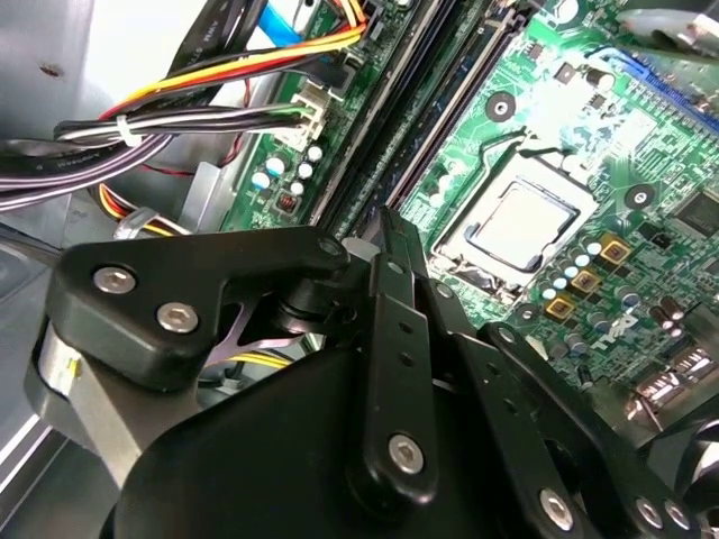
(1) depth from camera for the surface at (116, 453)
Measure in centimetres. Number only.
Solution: 6.5
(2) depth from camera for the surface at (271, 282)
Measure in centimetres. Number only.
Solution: 10.0
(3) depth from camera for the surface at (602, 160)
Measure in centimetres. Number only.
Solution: 18.6
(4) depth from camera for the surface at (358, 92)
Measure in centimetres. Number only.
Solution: 17.9
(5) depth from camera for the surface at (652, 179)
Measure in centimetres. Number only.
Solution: 18.9
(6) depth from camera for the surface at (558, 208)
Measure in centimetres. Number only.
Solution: 19.3
